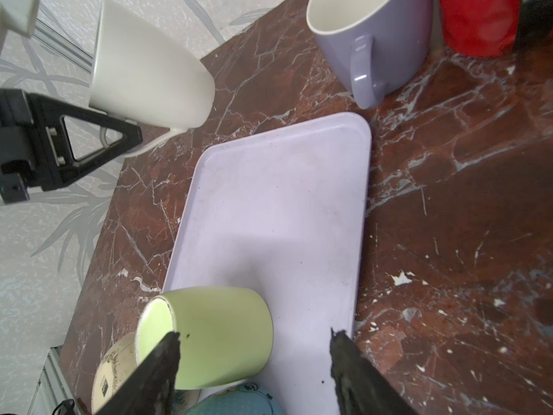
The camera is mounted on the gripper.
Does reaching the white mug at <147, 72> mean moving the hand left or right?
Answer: Left
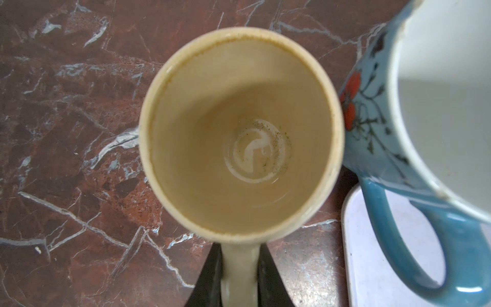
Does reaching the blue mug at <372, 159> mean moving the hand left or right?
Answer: Right
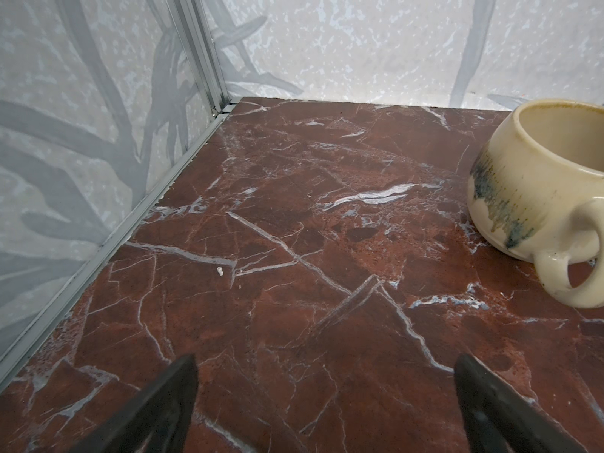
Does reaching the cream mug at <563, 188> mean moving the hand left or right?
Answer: Right
